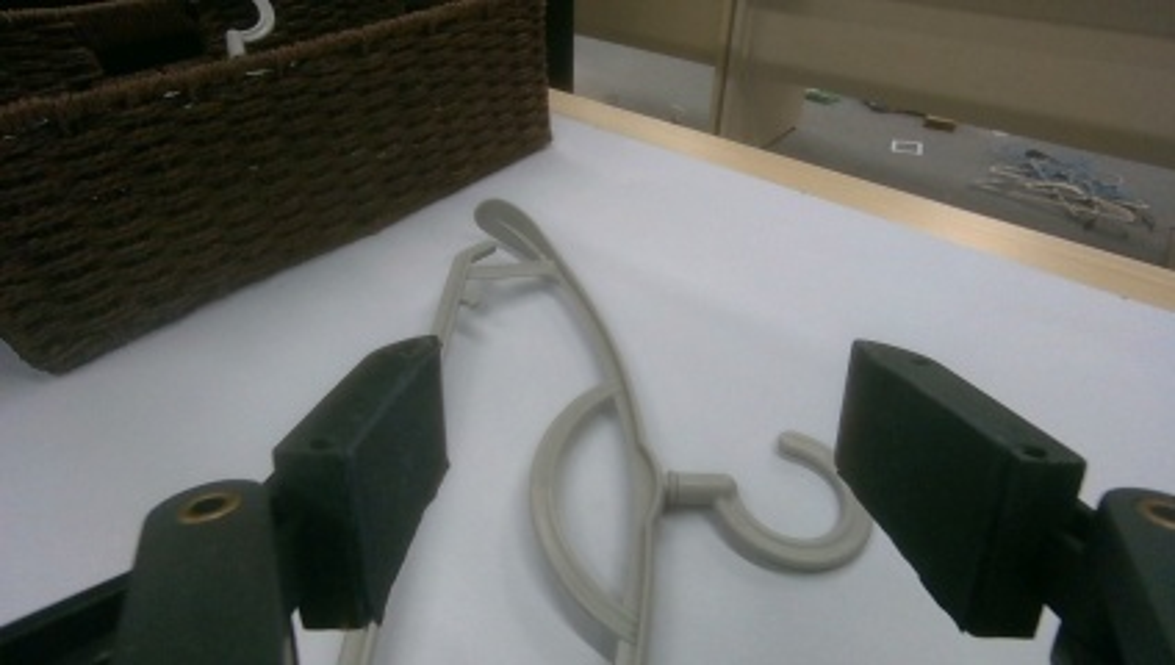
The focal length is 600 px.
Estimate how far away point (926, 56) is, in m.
1.343
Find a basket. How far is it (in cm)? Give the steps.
Pixel: (198, 173)
Edge pixels: (222, 60), (311, 257)
Span in pixels = √((311 − 222)² + (257 − 60)²) = 216 px
True span ≈ 11.6 cm
Distance = focal length × true span / span in pixels = 600 × 11.6 / 216 = 32.2 cm
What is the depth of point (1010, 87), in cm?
127.5
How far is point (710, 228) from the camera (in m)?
0.405
